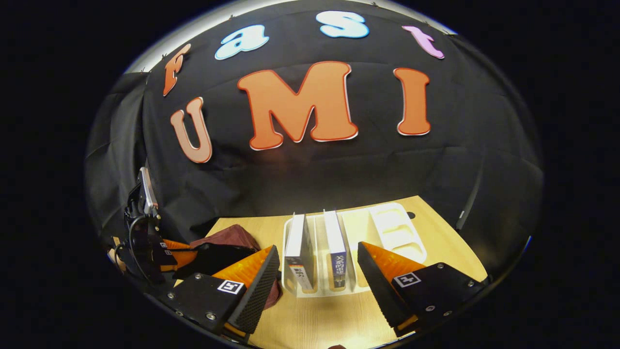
The photo places the bag at pixel (232, 237) at a depth of 49.2cm.
The distance from the camera to the surface at (293, 257) is 25.8cm.
Going straight from the surface at (267, 251) to the bookshelf at pixel (393, 228) covers 35.1cm.
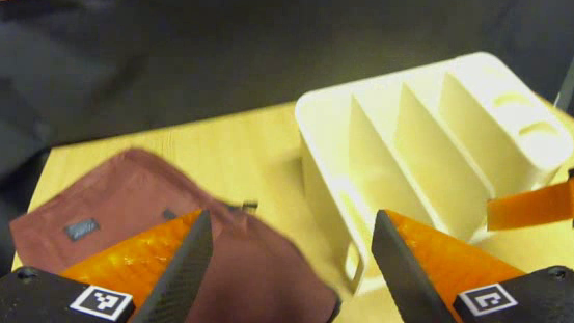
The photo places the dark red schoolbag at pixel (230, 290) at a depth of 37.6cm.
The distance from the camera to the surface at (277, 288) is 37.6cm.
Going straight from the dark red schoolbag at pixel (230, 290) to the bookshelf at pixel (428, 145) covers 34.7cm.
